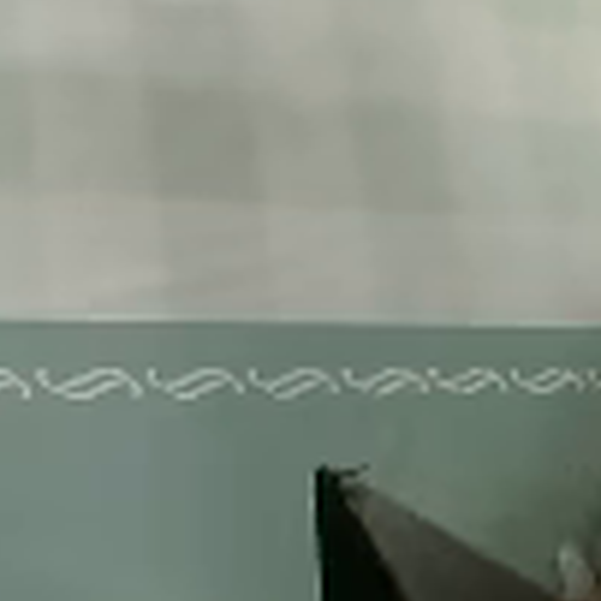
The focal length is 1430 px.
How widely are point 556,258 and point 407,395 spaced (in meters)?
0.089

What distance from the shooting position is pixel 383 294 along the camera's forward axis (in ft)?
1.547

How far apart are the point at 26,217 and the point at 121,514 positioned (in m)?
0.089

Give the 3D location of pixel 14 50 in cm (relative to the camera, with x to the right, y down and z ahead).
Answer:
(-8.4, -7.4, 41.7)

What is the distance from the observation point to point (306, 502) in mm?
434

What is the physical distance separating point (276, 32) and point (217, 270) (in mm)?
89

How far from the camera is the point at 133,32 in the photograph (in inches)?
17.41

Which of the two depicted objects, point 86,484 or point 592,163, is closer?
point 86,484

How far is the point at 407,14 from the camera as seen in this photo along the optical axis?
0.509m

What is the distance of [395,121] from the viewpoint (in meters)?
0.493

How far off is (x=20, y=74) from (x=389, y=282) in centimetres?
13.9

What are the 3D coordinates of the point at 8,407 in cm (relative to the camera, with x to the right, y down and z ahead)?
(-8.0, 3.0, 38.8)

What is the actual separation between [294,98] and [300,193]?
0.109ft

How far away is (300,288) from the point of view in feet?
1.487

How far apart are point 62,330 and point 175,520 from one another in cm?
6.3

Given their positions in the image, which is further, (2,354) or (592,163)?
(592,163)

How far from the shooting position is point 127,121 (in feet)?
1.421

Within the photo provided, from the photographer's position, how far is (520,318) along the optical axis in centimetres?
50.2

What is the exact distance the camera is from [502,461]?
482mm

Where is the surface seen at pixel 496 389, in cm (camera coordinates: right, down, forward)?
(6.5, 3.0, 48.9)
